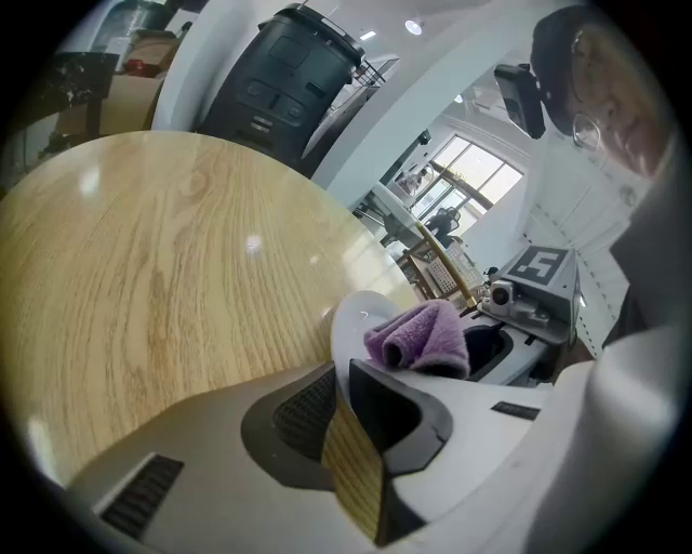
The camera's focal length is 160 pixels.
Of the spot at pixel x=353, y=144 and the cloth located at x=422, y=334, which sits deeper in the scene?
the spot at pixel x=353, y=144
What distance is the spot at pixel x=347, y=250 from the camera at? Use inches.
9 in
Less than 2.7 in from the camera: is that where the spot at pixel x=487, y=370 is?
no
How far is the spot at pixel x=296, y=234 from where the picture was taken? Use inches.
7 in
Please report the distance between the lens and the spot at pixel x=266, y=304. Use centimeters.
11 cm
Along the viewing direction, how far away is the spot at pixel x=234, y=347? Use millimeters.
79 mm
